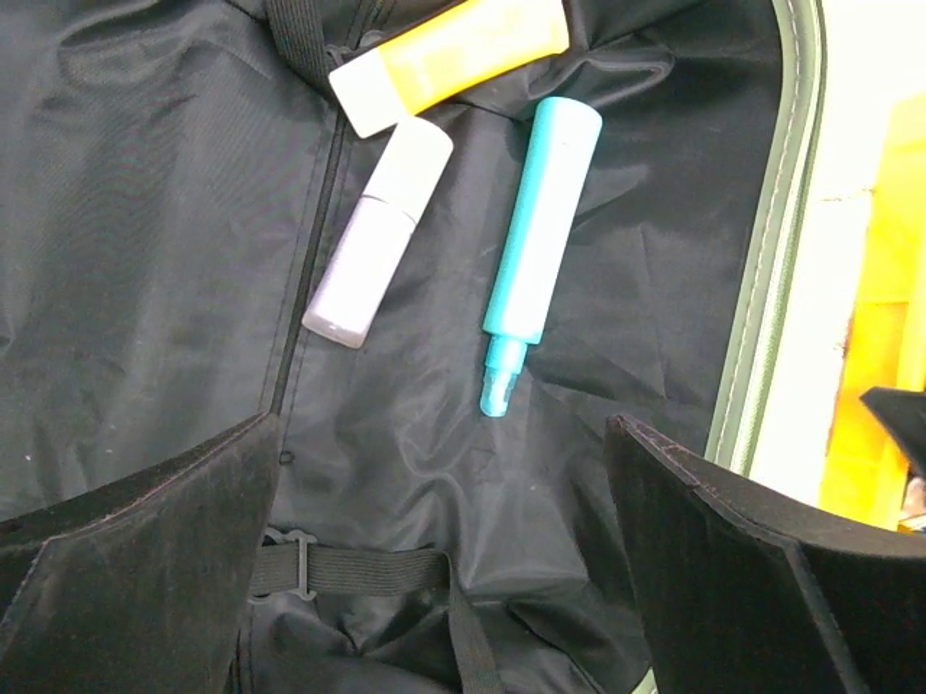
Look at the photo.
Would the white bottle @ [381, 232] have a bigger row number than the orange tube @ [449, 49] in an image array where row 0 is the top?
yes
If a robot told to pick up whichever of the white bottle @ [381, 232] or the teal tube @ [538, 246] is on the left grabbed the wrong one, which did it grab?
the teal tube
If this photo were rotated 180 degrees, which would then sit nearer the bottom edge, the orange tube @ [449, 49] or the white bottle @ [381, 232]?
the orange tube
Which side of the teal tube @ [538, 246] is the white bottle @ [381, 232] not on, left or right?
right
